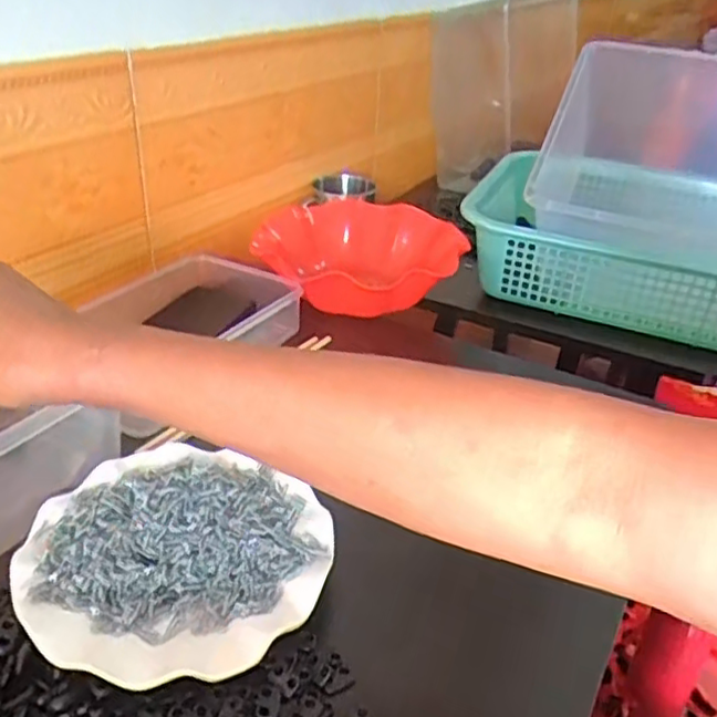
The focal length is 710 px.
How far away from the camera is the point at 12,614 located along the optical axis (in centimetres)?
39.2

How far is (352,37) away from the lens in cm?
107.1

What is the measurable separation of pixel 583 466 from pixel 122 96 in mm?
529

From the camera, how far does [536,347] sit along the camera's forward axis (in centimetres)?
75.1

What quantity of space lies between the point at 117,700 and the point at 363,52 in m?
0.991

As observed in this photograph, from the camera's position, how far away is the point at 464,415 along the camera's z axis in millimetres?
299

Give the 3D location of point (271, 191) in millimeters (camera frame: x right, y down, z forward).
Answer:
(-119, -228, 970)

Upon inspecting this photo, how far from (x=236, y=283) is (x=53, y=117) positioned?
24.6 centimetres

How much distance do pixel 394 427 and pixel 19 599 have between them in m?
0.253

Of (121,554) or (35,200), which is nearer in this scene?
(121,554)

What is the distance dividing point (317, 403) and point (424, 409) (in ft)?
0.155

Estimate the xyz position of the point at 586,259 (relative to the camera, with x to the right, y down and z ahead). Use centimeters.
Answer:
(22.8, -9.9, 70.8)

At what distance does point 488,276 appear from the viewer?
30.95 inches

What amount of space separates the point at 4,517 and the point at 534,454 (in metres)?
0.382

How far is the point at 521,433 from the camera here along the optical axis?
294 millimetres

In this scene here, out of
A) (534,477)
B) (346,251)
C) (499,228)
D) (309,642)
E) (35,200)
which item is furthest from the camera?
(346,251)

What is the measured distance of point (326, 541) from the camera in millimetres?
446

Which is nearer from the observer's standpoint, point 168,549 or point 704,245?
point 168,549

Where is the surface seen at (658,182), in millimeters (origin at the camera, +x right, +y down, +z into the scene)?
(385, -226, 909)

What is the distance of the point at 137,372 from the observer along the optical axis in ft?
1.051

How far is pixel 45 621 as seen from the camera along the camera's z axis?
15.23 inches

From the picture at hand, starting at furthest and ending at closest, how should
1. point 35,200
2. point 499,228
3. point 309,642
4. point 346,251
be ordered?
point 346,251 → point 499,228 → point 35,200 → point 309,642

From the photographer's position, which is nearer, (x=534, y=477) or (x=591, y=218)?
(x=534, y=477)
